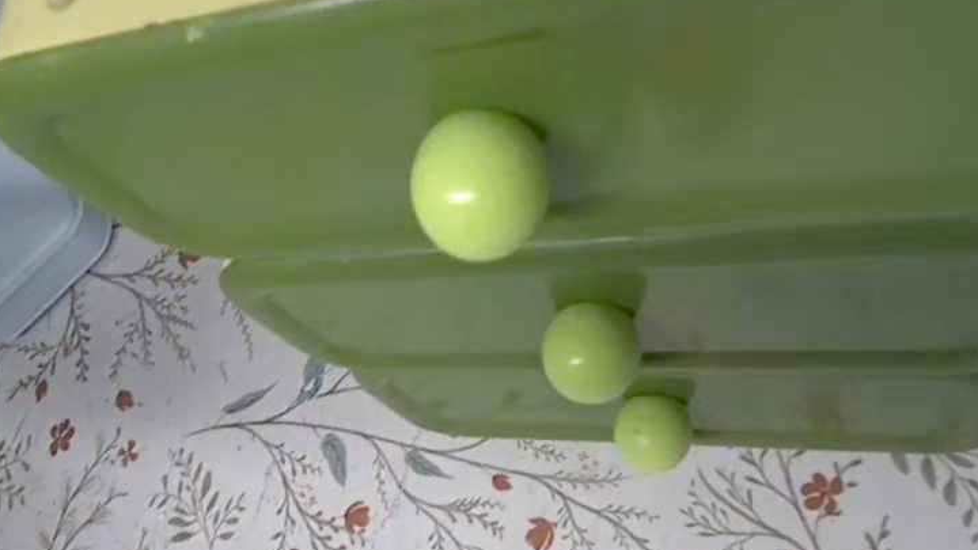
1. Viewing this photo on a small screen that starts at the top and scrolls down, which of the drawer knob at pixel (595, 330) or the small round green knob at pixel (478, 173) comes into view first?
The small round green knob.
2. Scanning upward from the bottom edge of the image, which of the small round green knob at pixel (478, 173) or the drawer knob at pixel (595, 330) do you hit last?
The small round green knob.
3. Is the claim 'the deep green plastic drawer at pixel (940, 291) is not on the left side of the photo' correct?
Yes.
4. Which half of the frame is the better place to drop a tool that must not touch the part of the deep green plastic drawer at pixel (940, 291), right or left?
Left.
